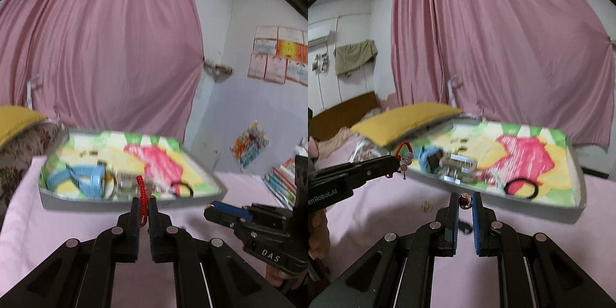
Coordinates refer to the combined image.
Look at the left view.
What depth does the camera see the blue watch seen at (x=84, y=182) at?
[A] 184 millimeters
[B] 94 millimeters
A
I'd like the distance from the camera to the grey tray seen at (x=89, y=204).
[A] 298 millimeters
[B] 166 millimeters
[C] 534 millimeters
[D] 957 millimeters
B
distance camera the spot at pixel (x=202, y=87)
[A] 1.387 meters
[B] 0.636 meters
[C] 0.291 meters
A
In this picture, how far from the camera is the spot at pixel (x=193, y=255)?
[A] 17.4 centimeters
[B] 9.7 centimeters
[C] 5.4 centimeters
C
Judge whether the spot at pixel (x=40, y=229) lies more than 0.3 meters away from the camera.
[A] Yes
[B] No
B
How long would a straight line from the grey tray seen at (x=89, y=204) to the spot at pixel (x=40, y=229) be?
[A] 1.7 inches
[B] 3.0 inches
B
